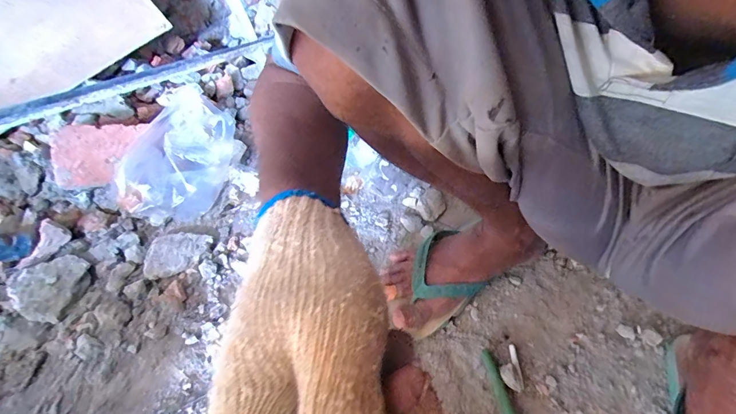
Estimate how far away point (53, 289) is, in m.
0.548
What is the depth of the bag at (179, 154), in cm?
70.3
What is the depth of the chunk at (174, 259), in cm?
62.5
